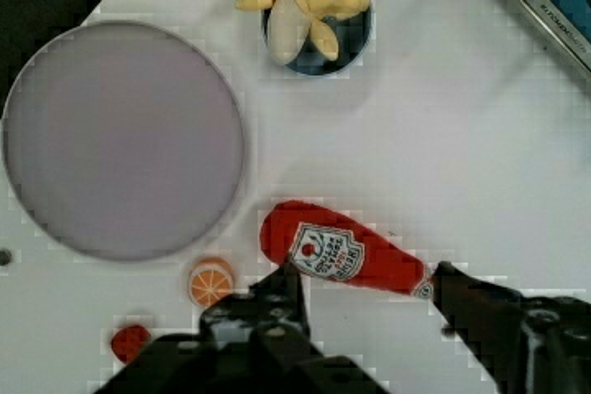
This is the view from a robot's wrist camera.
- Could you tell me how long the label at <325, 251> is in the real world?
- That's around 0.070 m.
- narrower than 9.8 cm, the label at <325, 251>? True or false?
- True
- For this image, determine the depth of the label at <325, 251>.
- That's 0.494 m.
